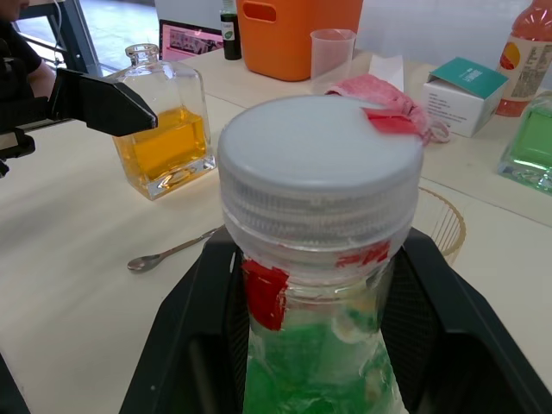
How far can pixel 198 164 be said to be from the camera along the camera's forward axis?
0.377 m

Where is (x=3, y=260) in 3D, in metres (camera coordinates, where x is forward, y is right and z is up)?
(0.286, -0.235, -0.047)

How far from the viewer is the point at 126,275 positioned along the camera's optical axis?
10.79 inches

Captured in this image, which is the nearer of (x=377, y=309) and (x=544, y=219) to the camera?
(x=377, y=309)

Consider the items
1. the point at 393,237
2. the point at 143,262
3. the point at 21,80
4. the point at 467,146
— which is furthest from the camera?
the point at 467,146

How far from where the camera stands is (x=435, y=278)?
6.3 cm

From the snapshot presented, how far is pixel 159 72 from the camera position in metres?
0.309

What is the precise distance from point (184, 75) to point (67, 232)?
0.185 m

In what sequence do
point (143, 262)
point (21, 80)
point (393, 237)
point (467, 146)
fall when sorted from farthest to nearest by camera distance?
1. point (467, 146)
2. point (143, 262)
3. point (21, 80)
4. point (393, 237)

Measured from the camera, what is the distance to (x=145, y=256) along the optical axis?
290mm

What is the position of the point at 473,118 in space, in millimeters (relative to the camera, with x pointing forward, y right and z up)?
(437, 259, 113)

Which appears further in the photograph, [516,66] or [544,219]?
[516,66]

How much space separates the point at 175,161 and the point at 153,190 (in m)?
0.037

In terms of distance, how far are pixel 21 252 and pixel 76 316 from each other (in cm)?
10.0

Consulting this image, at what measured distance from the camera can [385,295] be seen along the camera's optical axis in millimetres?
74

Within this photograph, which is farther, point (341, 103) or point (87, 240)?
point (87, 240)

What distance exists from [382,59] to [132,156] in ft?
1.804

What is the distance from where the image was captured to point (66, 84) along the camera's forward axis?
0.596 ft

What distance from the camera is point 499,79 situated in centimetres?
46.5

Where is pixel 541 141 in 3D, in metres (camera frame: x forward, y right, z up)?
(0.351, 0.280, 0.068)

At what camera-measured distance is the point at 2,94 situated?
17.2cm
